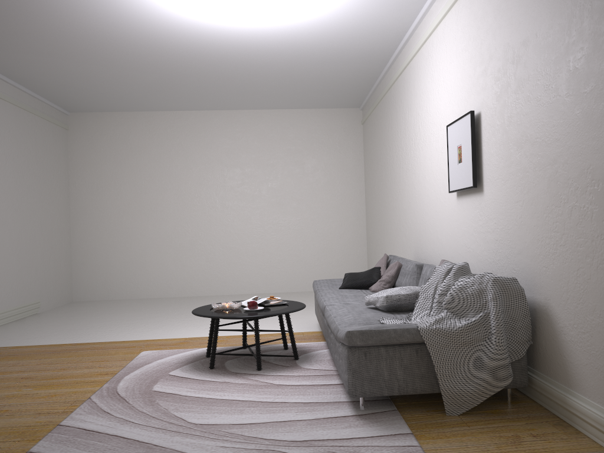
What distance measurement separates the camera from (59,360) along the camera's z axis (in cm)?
458

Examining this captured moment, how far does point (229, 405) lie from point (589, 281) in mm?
2159

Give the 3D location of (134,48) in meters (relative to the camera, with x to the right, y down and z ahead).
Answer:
(-2.15, -2.03, 5.95)

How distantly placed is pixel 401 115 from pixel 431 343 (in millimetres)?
3934

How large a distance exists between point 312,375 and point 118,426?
1387 millimetres

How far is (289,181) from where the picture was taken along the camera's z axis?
30.1 feet

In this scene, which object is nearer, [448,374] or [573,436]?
[573,436]

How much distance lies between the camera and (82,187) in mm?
8899

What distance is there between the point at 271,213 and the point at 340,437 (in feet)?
21.9

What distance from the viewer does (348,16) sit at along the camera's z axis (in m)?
5.26

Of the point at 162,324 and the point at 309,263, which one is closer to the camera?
the point at 162,324

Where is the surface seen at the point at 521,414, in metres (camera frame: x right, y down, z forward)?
(1.11, 1.05, 2.92)

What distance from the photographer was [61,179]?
858 centimetres

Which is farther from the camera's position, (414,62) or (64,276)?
(64,276)

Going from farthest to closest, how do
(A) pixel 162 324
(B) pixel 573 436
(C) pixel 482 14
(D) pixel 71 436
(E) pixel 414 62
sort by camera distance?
(A) pixel 162 324 → (E) pixel 414 62 → (C) pixel 482 14 → (D) pixel 71 436 → (B) pixel 573 436

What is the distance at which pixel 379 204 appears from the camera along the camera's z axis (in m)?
7.95

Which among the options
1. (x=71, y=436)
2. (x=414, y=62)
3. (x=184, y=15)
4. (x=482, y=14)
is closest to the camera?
(x=71, y=436)

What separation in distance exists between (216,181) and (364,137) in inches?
106

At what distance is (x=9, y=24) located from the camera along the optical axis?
5.16 meters

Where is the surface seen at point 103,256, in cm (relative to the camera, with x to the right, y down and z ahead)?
(-375, 50, 892)

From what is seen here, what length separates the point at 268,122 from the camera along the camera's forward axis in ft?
30.0

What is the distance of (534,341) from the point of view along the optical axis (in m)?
3.16

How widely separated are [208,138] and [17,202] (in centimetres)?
315
